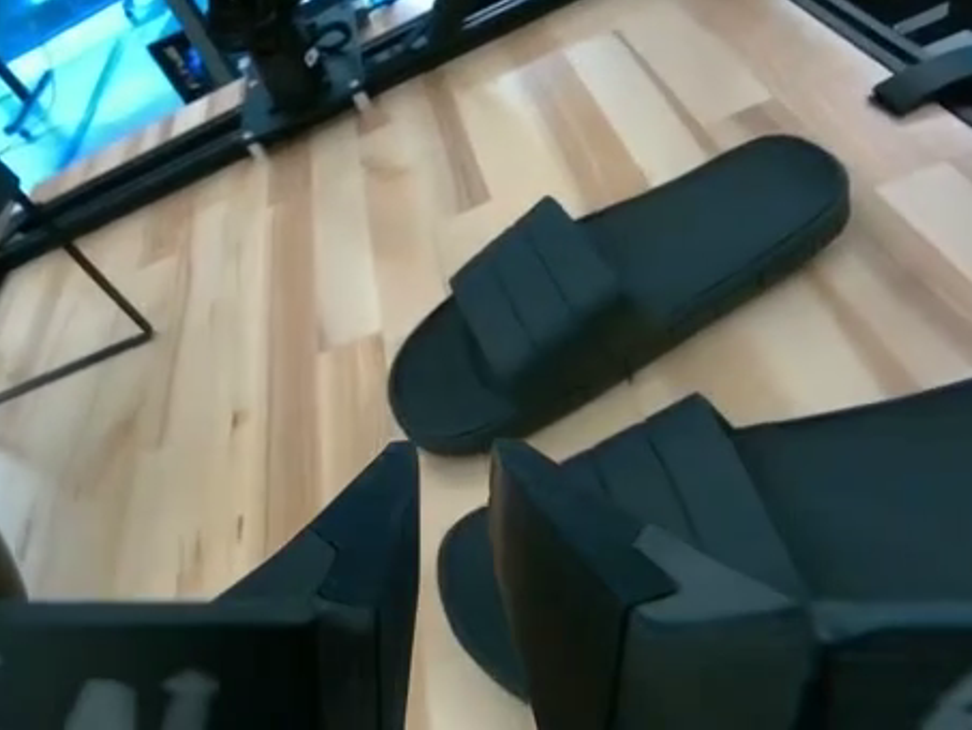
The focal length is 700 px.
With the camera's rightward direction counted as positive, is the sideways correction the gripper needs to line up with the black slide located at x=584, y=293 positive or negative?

Positive

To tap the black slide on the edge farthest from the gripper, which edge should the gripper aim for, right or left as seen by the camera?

Right

